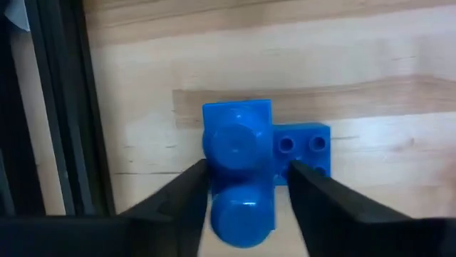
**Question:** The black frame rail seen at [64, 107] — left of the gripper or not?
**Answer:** yes

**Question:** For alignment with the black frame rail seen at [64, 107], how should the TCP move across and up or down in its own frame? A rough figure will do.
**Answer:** 11 cm left, 2 cm up

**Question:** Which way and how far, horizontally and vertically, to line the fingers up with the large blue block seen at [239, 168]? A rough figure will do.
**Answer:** 1 cm left, 1 cm up

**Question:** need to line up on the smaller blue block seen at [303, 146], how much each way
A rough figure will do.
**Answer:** 3 cm right, 1 cm up

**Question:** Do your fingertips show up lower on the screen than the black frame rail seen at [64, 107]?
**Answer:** yes

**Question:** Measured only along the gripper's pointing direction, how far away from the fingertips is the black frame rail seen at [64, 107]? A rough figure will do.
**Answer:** 3 cm

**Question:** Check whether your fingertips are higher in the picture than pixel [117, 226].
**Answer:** yes

